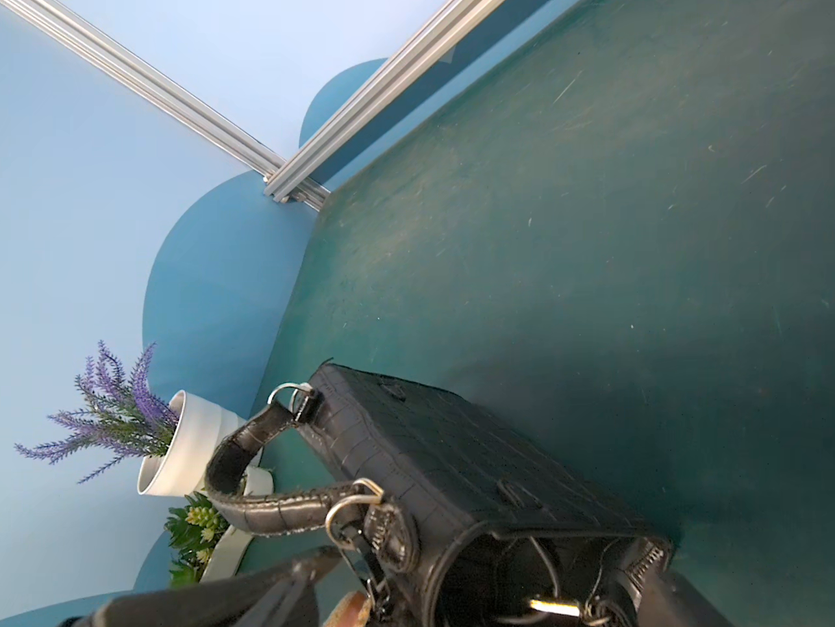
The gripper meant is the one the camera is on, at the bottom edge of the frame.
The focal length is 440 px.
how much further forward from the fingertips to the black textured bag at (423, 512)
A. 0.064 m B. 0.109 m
A
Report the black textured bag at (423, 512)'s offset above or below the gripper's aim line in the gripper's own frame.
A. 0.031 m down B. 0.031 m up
A
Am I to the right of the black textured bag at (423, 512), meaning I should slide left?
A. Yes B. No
A
